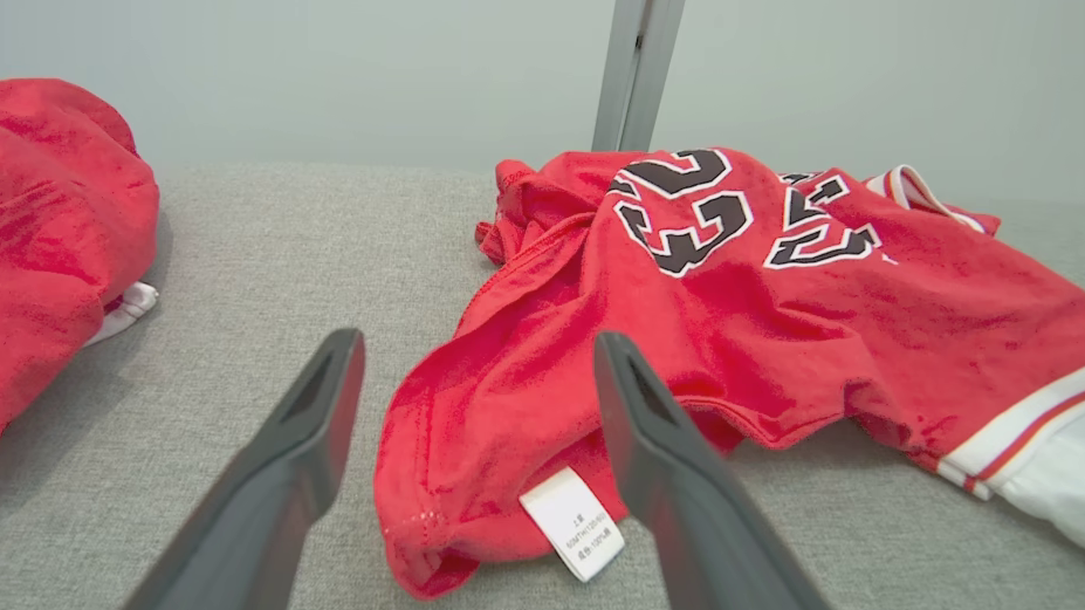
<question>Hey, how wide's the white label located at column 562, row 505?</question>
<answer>I'd put it at 3.2 cm.</answer>
